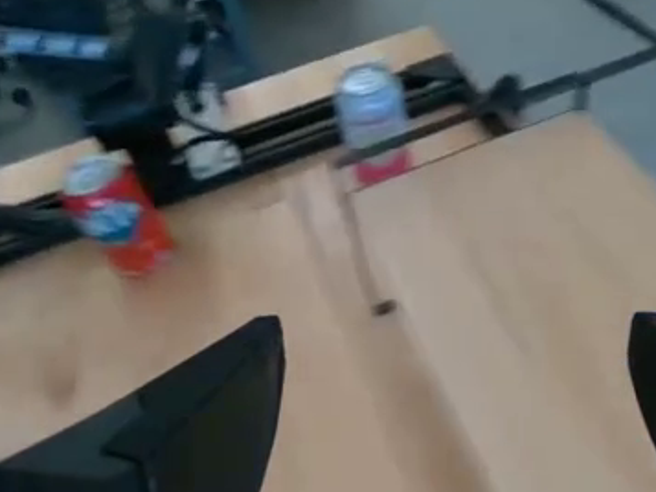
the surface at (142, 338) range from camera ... 59.2 cm
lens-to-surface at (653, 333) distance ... 9.2 cm
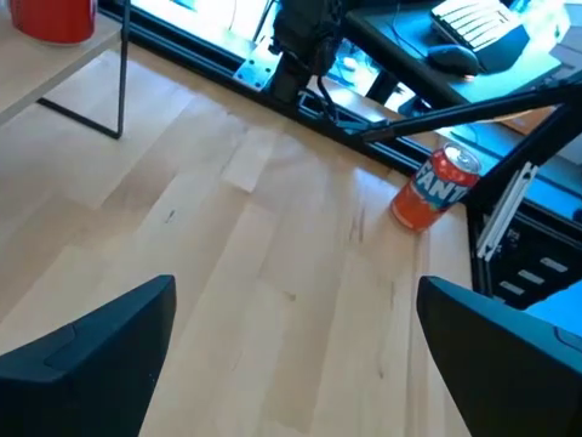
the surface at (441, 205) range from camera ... 52.9 cm
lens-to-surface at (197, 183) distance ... 48.0 cm
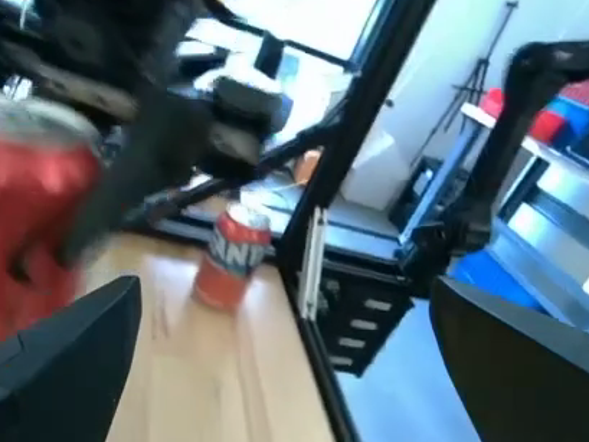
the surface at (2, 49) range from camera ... 19.3 cm
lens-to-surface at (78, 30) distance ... 19.1 cm
